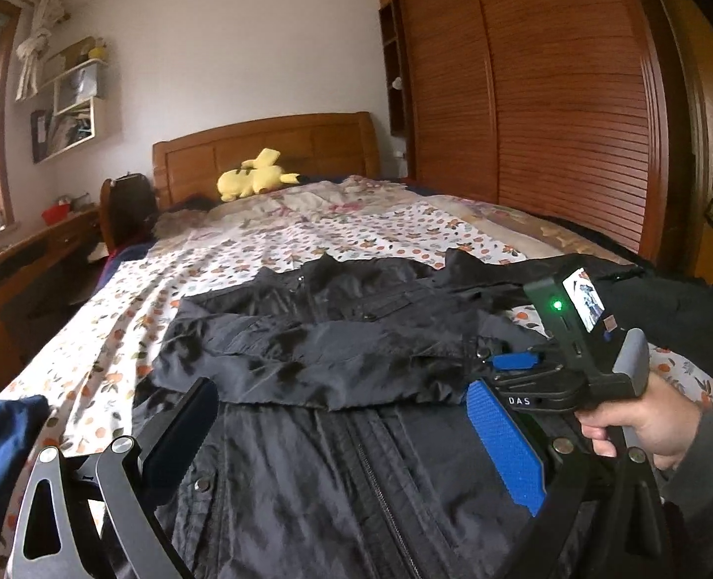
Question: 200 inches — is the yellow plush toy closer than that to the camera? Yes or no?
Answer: yes

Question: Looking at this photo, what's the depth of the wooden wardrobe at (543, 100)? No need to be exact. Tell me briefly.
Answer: Approximately 30 inches.

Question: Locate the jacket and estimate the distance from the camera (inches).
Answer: (325, 353), 16 inches

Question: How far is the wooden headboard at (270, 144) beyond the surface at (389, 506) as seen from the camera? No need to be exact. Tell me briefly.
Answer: 61 inches behind.

